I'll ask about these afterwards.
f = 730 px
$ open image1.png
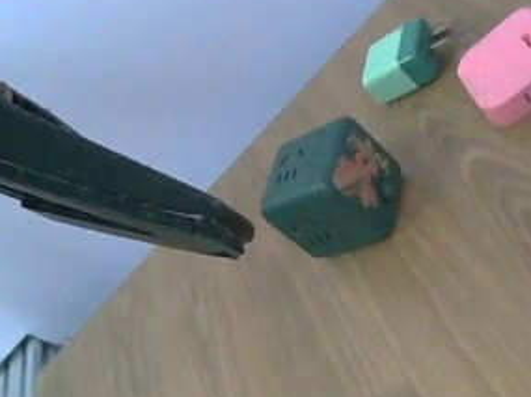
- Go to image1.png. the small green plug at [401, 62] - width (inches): 2.0
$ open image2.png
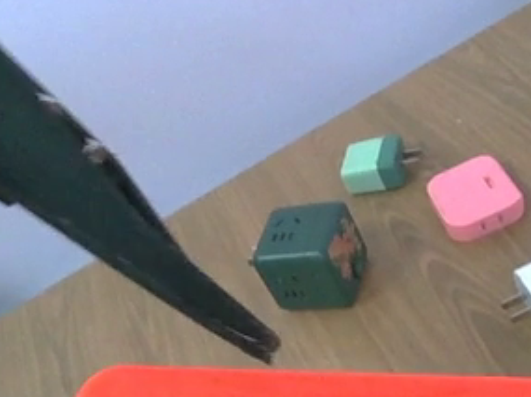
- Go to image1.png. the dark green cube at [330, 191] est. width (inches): 3.2
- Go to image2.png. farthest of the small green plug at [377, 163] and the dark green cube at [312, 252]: small green plug
